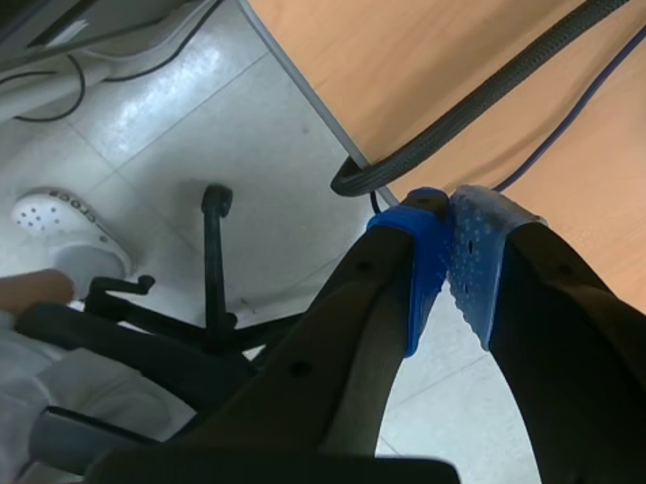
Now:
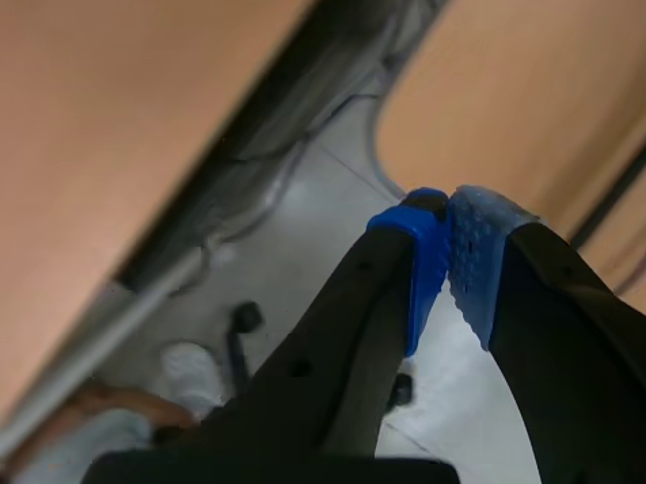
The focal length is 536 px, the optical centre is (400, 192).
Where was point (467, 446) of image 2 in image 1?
hidden
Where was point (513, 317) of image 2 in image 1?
on the gripper
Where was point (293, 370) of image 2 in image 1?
on the gripper
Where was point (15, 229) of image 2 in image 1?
out of view
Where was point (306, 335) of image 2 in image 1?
on the gripper
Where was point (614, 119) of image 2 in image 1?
out of view
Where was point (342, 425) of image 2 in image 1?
on the gripper
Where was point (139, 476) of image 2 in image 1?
on the gripper
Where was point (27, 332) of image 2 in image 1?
out of view
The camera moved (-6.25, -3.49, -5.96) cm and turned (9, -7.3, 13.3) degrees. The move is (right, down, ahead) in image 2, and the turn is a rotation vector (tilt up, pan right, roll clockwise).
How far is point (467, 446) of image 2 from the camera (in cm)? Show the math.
Match in image 1: hidden, so can't triangulate
Depth by eye ≈ 133.5 cm
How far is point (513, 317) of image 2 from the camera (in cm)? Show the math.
Match in image 1: it moves with the camera, so can't triangulate
Depth by eye ≈ 9.6 cm
